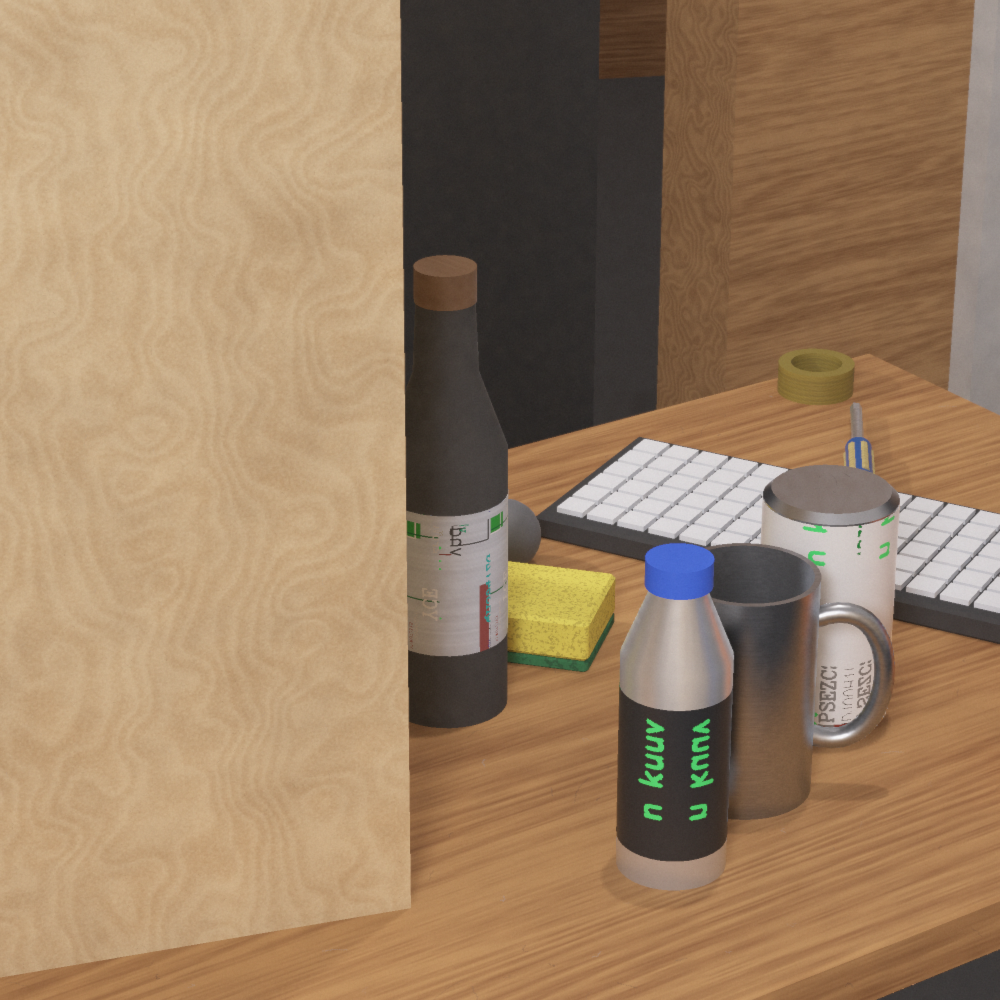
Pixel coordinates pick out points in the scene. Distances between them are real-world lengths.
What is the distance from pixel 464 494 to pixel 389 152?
281 millimetres

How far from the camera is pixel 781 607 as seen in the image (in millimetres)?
1358

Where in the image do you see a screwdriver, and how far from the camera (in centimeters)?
(858,444), 176.2 centimeters

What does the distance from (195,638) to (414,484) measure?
0.216 meters

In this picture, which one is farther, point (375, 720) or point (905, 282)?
point (905, 282)

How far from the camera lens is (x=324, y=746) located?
1283 mm

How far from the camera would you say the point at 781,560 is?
1410 millimetres

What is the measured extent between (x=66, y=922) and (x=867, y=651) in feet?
1.364

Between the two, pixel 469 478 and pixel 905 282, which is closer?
pixel 469 478

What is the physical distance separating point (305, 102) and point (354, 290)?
8.2 cm

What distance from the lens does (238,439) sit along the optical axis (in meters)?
1.213

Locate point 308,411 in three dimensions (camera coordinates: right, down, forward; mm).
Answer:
(-78, -36, 1218)

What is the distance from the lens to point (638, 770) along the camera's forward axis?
1326 millimetres

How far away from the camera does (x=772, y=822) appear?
1.398 meters

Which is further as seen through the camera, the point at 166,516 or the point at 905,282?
the point at 905,282

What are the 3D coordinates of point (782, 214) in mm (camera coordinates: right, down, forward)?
(274, -277, 2907)

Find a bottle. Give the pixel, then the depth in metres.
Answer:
(453, 510), 1.432 metres

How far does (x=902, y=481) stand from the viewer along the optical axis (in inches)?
69.08

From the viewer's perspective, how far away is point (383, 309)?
1.210 meters
